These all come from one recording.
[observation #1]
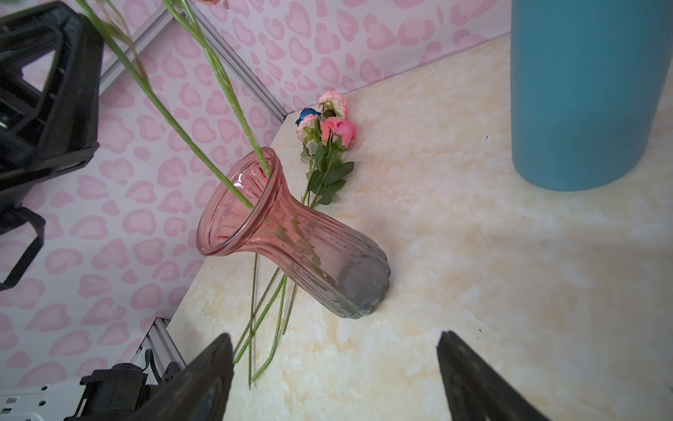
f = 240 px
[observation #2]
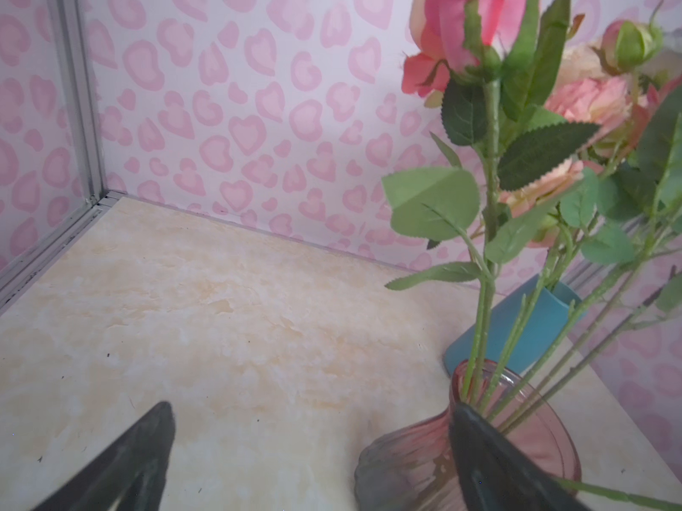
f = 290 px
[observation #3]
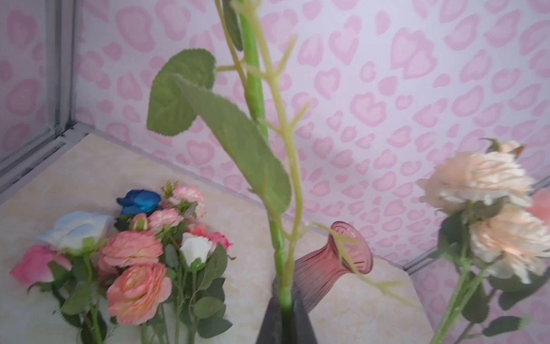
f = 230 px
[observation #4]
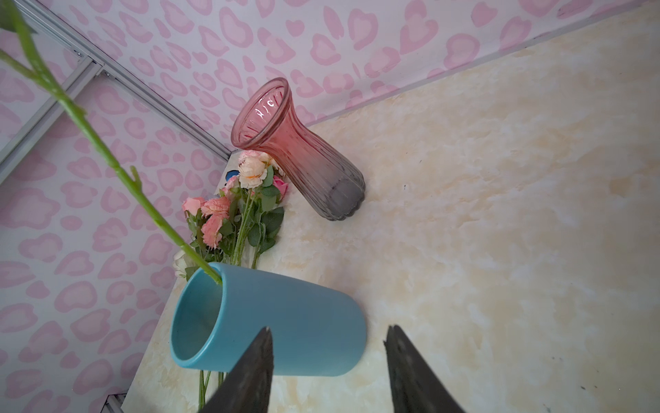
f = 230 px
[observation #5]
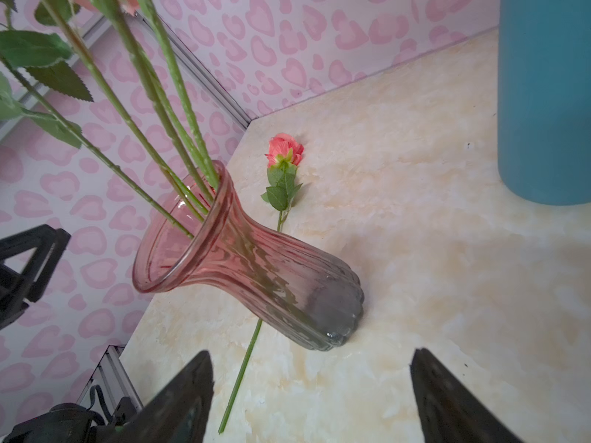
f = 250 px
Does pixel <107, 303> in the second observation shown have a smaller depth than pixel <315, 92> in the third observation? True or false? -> true
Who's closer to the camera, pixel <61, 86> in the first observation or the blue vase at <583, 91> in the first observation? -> pixel <61, 86> in the first observation
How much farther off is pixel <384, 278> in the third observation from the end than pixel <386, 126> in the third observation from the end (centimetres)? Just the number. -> 19.0
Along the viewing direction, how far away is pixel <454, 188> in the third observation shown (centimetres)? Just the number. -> 21.2
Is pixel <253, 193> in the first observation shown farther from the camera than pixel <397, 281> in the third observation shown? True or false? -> false
